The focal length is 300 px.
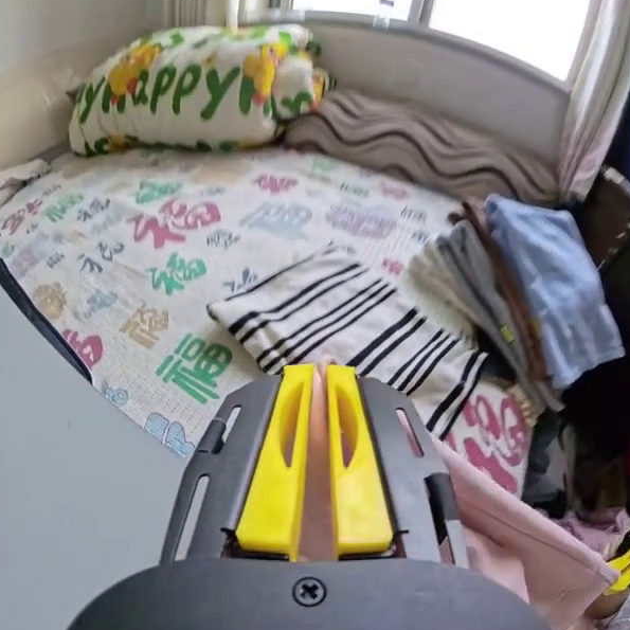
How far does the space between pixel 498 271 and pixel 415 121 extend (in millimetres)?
868

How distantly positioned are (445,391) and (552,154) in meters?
1.28

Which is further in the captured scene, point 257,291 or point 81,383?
point 257,291

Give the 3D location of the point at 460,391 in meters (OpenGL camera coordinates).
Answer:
(0.234, -0.117, -0.431)

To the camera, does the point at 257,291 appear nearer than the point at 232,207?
Yes

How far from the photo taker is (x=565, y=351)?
1.403 feet

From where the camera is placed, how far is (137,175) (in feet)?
2.98

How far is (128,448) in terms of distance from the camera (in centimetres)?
29.3

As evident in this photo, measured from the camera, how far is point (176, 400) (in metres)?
0.37

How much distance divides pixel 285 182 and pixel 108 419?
0.81 m

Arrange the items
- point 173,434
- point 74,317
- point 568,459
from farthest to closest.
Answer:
1. point 568,459
2. point 74,317
3. point 173,434

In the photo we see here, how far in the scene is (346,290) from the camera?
53.5cm

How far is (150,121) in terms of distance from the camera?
1004mm

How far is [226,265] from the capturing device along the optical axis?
0.58 m

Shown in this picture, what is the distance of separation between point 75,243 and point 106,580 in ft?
2.48

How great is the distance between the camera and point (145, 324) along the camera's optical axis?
45.8 cm

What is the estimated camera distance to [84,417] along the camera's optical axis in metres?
0.31

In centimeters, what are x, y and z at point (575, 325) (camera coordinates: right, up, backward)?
(50.5, -0.1, -44.5)

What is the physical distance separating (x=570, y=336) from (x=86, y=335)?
0.88 metres

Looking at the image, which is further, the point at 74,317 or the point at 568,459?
the point at 568,459

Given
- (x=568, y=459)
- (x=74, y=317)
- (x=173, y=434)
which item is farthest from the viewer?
(x=568, y=459)

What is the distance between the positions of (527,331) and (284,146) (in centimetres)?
115.3

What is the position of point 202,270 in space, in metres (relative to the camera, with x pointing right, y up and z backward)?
(-0.220, 0.091, -0.562)
